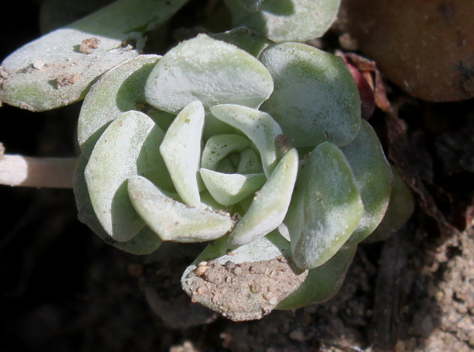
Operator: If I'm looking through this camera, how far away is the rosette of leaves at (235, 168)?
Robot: Roughly 0.085 metres.
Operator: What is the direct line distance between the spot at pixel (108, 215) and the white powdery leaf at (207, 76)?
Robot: The distance is about 0.019 metres.
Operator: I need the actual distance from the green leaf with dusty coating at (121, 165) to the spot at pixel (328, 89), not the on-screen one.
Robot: About 0.025 metres, straight-line.
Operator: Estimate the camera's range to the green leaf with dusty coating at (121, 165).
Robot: Looks like 0.080 metres.
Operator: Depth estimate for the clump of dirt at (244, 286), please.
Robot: It's about 0.079 metres away.
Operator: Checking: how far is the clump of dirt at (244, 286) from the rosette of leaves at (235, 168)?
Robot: They're about 0.014 metres apart.
